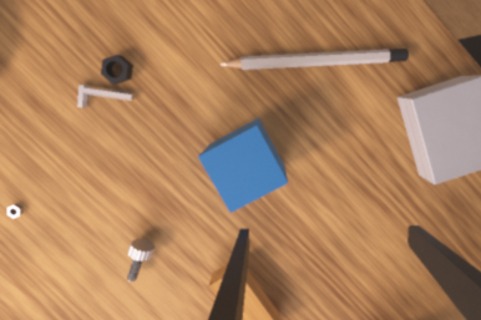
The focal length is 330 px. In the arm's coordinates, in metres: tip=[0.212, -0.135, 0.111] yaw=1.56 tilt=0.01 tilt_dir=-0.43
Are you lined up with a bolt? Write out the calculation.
Bolt: pixel (138, 253)
Where the gripper would land: (300, 161)
Error right in the picture ≈ -0.129 m
Error up in the picture ≈ -0.068 m
Picture right, in the arm's axes = (cos(yaw), sin(yaw)) = (cos(1.56), sin(1.56)) = (0.011, 1.000)
Picture up, in the arm's axes = (-sin(yaw), cos(yaw)) = (-1.000, 0.011)
Move = error right × picture right + error up × picture up = -0.129 × (0.011, 1.000) + (-0.068) × (-1.000, 0.011) = (0.067, -0.130) m
New position = tip + move = (0.212, -0.135) + (0.067, -0.130) = (0.279, -0.265) m
Length of the move = √(0.067² + (-0.130)²) = 0.146 m
Lined up (within 0.02 m)? 0.146 ≥ 0.02, so no
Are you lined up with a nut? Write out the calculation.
Nut: pixel (109, 72)
Where the gripper would land: (300, 161)
Error right in the picture ≈ -0.148 m
Error up in the picture ≈ 0.072 m
Picture right, in the arm's axes = (cos(yaw), sin(yaw)) = (cos(1.56), sin(1.56)) = (0.011, 1.000)
Picture up, in the arm's axes = (-sin(yaw), cos(yaw)) = (-1.000, 0.011)
Move = error right × picture right + error up × picture up = -0.148 × (0.011, 1.000) + 0.072 × (-1.000, 0.011) = (-0.074, -0.147) m
New position = tip + move = (0.212, -0.135) + (-0.074, -0.147) = (0.138, -0.282) m
Length of the move = √((-0.074)² + (-0.147)²) = 0.165 m
Lined up (within 0.02 m)? 0.165 ≥ 0.02, so no
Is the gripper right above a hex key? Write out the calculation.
Hex key: pixel (101, 92)
Where the gripper would land: (300, 161)
Error right in the picture ≈ -0.155 m
Error up in the picture ≈ 0.057 m
Picture right, in the arm's axes = (cos(yaw), sin(yaw)) = (cos(1.56), sin(1.56)) = (0.011, 1.000)
Picture up, in the arm's axes = (-sin(yaw), cos(yaw)) = (-1.000, 0.011)
Move = error right × picture right + error up × picture up = -0.155 × (0.011, 1.000) + 0.057 × (-1.000, 0.011) = (-0.059, -0.154) m
New position = tip + move = (0.212, -0.135) + (-0.059, -0.154) = (0.153, -0.289) m
Length of the move = √((-0.059)² + (-0.154)²) = 0.165 m
Lined up (within 0.02 m)? 0.165 ≥ 0.02, so no
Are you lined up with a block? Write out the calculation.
Block: pixel (244, 166)
Where the gripper would land: (300, 161)
Error right in the picture ≈ -0.042 m
Error up in the picture ≈ 0.008 m
Picture right, in the arm's axes = (cos(yaw), sin(yaw)) = (cos(1.56), sin(1.56)) = (0.011, 1.000)
Picture up, in the arm's axes = (-sin(yaw), cos(yaw)) = (-1.000, 0.011)
Move = error right × picture right + error up × picture up = -0.042 × (0.011, 1.000) + 0.008 × (-1.000, 0.011) = (-0.008, -0.042) m
New position = tip + move = (0.212, -0.135) + (-0.008, -0.042) = (0.204, -0.177) m
Length of the move = √((-0.008)² + (-0.042)²) = 0.043 m
Lined up (within 0.02 m)? 0.043 ≥ 0.02, so no
